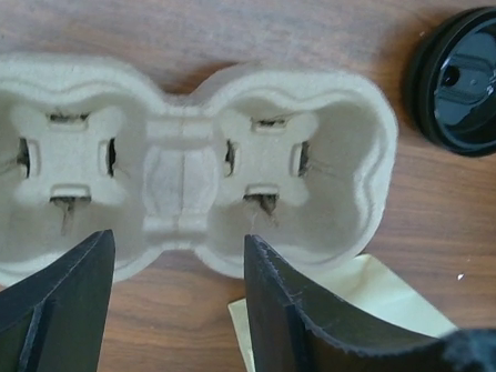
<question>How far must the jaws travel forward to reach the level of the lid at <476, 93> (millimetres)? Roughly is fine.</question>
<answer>137 mm.</answer>
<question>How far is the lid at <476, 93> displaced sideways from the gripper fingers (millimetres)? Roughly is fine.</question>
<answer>184 mm right.</answer>
